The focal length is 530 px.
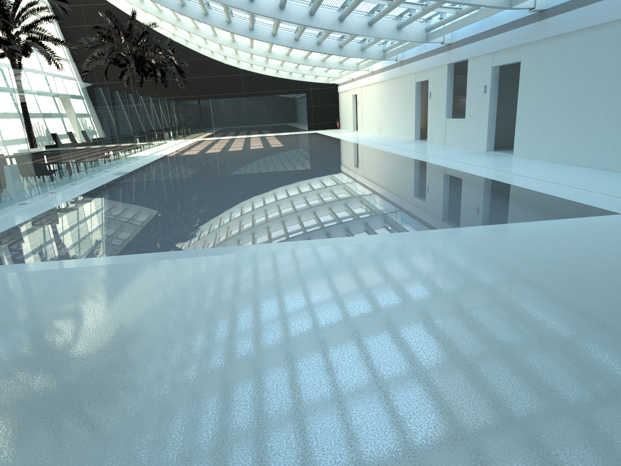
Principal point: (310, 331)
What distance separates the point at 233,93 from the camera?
1571 inches

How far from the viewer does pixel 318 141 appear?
27059 millimetres

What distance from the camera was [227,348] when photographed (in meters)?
3.49

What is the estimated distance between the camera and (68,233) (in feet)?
25.7

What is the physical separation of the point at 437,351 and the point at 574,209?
5249mm

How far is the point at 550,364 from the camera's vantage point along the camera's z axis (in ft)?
9.86

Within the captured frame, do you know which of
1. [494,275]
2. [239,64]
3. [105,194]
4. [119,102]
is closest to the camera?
[494,275]

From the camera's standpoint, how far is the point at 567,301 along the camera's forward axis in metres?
3.92

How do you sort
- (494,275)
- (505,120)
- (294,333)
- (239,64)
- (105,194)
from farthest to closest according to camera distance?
(239,64)
(505,120)
(105,194)
(494,275)
(294,333)

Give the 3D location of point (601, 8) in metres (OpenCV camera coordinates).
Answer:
(5.52, -6.11, 10.01)

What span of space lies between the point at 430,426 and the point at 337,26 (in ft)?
58.2

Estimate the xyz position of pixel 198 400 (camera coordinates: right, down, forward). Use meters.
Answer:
(-0.61, 0.37, 2.87)

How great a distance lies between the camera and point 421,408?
266 centimetres

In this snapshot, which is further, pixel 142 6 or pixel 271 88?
pixel 271 88

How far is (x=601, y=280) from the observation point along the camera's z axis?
4.30 m

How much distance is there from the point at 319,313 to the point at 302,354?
728 mm

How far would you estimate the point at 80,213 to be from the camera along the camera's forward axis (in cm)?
958

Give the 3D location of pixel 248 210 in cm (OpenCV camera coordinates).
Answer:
(-103, -201, 879)

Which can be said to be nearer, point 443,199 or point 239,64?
point 443,199

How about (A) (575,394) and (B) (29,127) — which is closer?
(A) (575,394)

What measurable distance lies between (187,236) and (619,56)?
865cm

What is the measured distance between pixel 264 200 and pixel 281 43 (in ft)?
52.5

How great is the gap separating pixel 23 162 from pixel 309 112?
32.8 m
